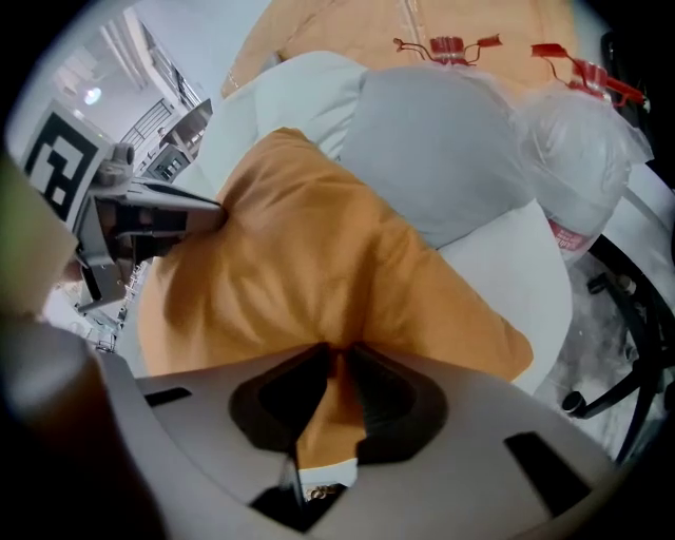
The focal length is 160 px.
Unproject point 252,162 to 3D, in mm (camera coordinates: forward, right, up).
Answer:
(146, -96, 112)

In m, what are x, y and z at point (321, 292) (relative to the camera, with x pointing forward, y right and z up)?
(0.113, -0.013, -0.021)

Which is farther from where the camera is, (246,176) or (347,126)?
(347,126)

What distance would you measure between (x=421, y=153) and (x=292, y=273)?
17.3 cm

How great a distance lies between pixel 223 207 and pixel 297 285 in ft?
0.451

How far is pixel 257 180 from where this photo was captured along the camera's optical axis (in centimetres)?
14.3

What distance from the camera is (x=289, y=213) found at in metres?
0.128

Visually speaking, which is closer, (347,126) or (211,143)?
(347,126)

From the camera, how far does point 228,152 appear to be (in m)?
0.278

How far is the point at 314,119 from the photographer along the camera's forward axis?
0.654 ft

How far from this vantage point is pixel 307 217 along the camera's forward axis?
0.125 metres

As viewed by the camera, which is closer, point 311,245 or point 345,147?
point 311,245

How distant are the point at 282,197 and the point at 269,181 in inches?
1.12

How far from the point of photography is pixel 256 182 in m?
0.143

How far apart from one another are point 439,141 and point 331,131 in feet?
0.539

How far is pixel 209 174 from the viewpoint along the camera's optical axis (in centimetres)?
31.6

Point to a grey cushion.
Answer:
(443, 159)

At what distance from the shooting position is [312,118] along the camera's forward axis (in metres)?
0.199
